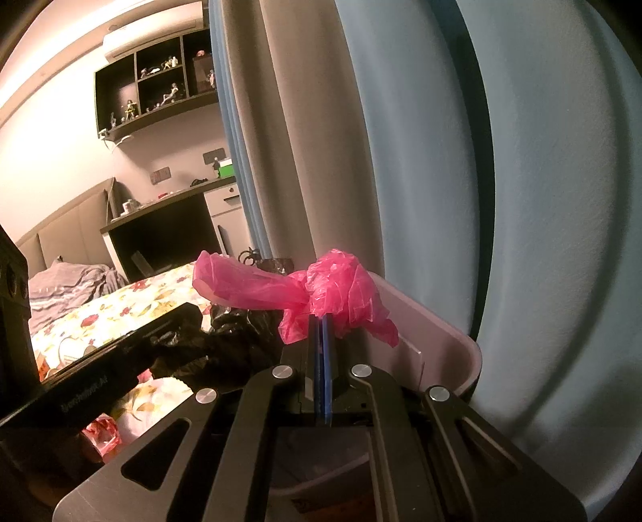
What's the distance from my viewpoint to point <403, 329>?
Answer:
28.6 cm.
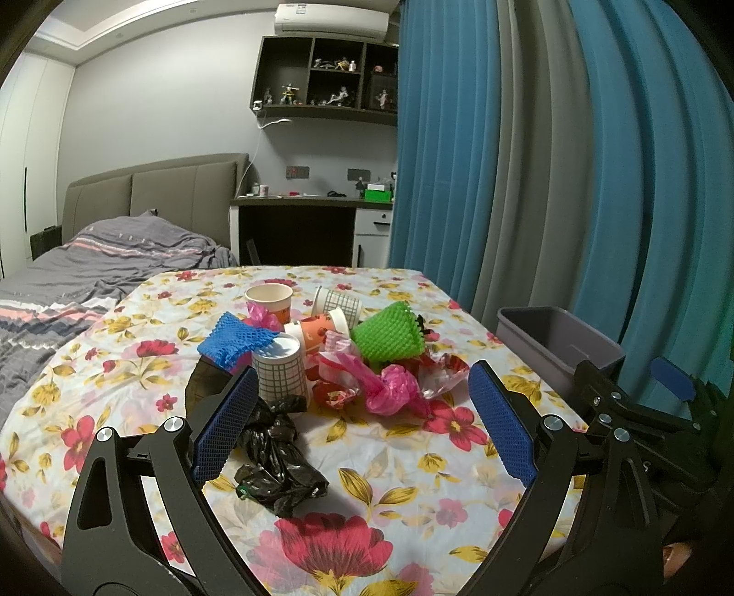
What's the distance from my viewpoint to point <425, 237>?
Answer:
115.5 cm.
